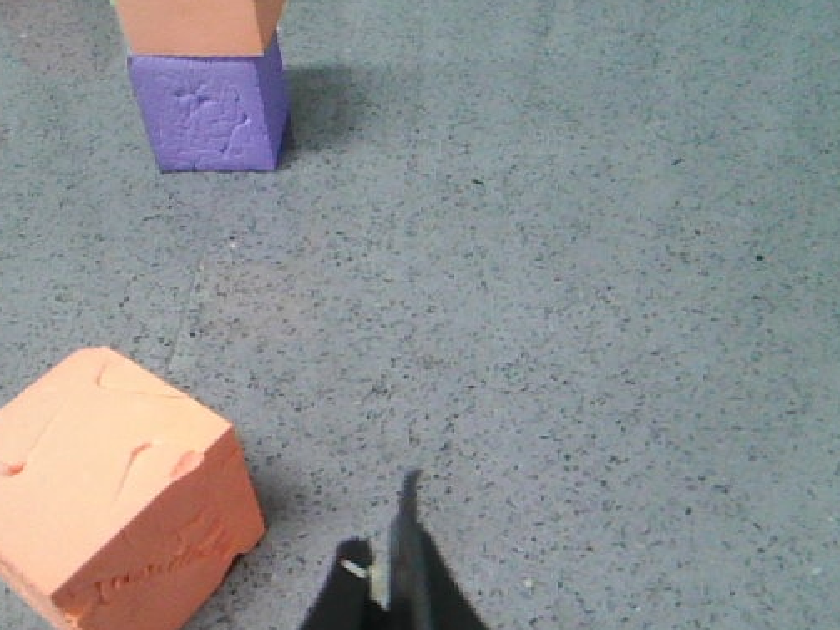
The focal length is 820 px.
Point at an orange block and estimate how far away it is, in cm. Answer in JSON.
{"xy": [186, 25], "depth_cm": 35.2}
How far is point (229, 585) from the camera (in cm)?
25.9
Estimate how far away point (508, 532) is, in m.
0.266
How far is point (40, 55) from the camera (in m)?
0.498
